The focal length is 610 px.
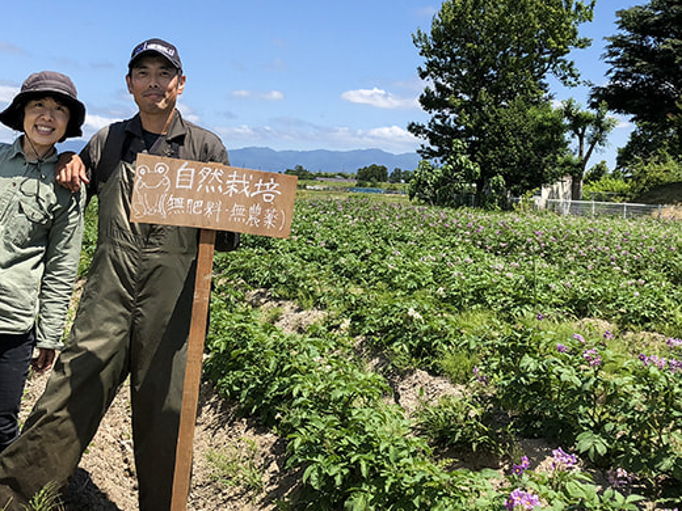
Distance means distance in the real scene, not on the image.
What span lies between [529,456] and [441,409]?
581 mm

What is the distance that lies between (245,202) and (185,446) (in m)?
1.05

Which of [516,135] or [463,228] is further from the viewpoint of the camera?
[516,135]

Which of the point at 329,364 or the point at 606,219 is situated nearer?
the point at 329,364

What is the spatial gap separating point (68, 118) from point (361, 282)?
15.3ft

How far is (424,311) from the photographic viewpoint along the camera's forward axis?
16.1 feet

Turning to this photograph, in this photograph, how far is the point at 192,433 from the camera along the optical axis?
261 cm

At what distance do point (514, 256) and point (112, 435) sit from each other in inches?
274

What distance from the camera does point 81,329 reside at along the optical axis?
2.70 metres

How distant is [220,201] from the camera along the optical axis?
2591mm

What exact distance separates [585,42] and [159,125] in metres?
37.1

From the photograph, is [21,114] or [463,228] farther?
[463,228]

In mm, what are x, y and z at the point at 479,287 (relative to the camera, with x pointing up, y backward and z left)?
(-321, -5973, -1388)

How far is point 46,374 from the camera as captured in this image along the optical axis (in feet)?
16.5

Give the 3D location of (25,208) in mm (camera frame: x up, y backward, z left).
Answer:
(197, -2651, 1310)

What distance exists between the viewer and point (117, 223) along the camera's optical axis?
2.70 meters

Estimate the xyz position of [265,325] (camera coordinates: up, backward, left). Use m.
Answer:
(-0.52, -4.58, 0.55)

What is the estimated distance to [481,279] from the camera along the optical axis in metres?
6.16

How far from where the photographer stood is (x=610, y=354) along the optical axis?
313 centimetres

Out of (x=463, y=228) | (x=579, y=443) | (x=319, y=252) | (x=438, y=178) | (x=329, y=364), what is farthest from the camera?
(x=438, y=178)

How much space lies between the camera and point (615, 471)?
2893 mm

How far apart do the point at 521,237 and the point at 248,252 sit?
486cm

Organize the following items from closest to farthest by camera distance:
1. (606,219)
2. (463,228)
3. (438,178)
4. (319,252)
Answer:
(319,252)
(463,228)
(606,219)
(438,178)
